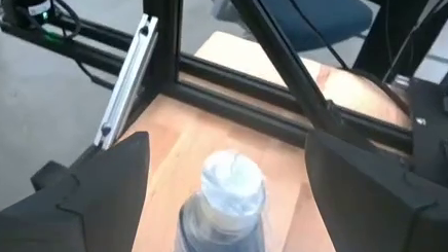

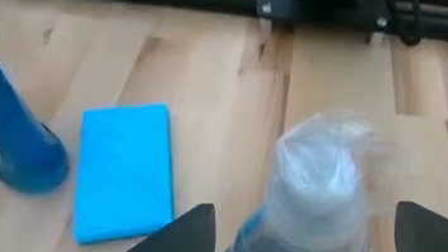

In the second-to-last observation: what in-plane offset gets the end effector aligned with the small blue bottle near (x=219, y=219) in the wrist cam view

Left: 0.2 centimetres / down: 5.2 centimetres

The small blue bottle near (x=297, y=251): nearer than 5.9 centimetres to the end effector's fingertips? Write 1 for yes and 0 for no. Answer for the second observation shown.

1

